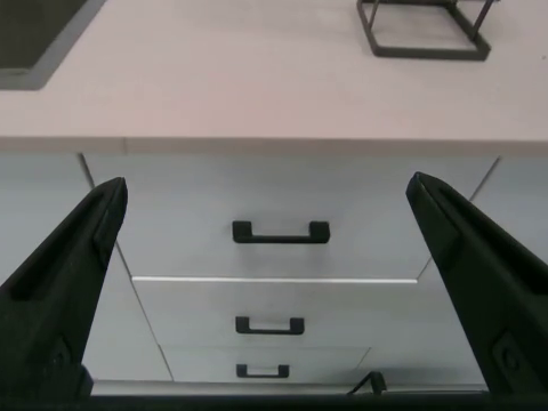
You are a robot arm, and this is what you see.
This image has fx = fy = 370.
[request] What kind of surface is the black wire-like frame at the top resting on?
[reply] It is resting on a pale, flat countertop.
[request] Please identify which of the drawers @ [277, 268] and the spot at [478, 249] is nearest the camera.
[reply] The spot at [478, 249].
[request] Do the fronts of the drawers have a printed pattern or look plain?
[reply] The drawer fronts look plain, with no printed pattern.
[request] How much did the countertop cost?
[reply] Can't tell from the photo.
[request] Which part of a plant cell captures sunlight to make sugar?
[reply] The chloroplast captures sunlight to make sugar.
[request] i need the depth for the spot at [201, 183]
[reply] About 13 in.
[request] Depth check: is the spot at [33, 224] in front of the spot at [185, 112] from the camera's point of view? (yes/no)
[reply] No.
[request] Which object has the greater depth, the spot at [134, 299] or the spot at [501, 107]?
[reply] The spot at [134, 299].
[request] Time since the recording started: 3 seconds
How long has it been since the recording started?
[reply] It has been 3 seconds since the recording started.
